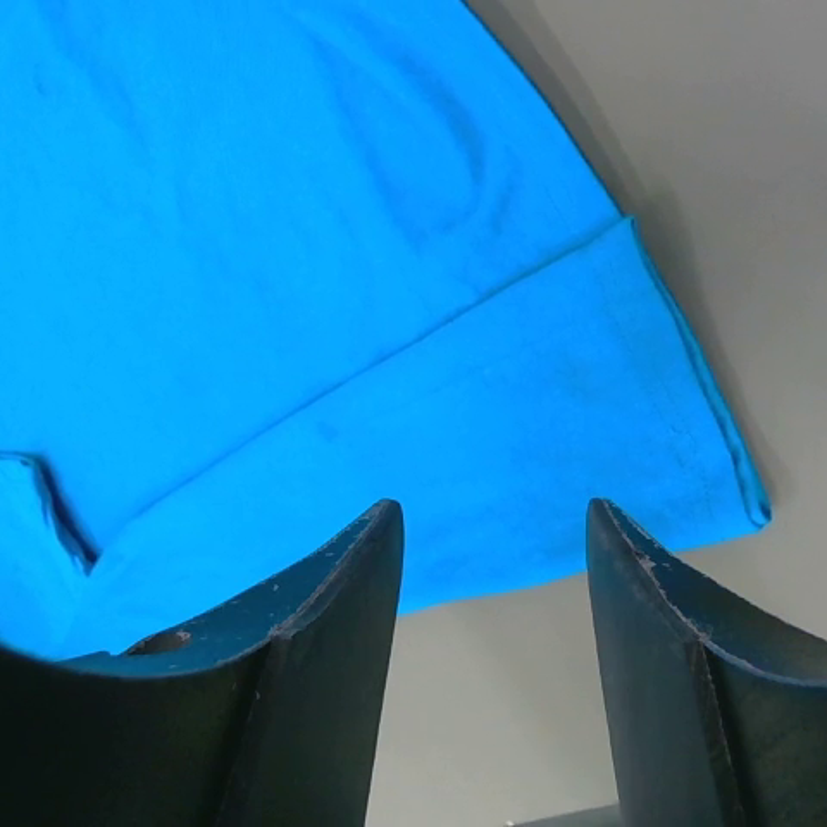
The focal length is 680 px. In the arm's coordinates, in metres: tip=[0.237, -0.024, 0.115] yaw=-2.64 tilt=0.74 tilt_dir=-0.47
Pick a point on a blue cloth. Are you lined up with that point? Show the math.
Blue cloth: pixel (297, 267)
Spot straight below the gripper: (627, 408)
Gap right in the image ≈ -0.144 m
Gap up in the image ≈ 0.043 m
Image right, in the arm's axes = (cos(yaw), sin(yaw)) = (cos(-2.64), sin(-2.64)) = (-0.877, -0.481)
Image up, in the arm's axes = (-sin(yaw), cos(yaw)) = (0.481, -0.877)
Move = gap right × image right + gap up × image up = -0.144 × (-0.877, -0.481) + 0.043 × (0.481, -0.877) = (0.147, 0.032) m
Goal = tip + move = (0.237, -0.024) + (0.147, 0.032) = (0.384, 0.008) m
Length of the move = √(0.147² + 0.032²) = 0.150 m
Lined up (within 0.02 m)? 0.150 ≥ 0.02, so no
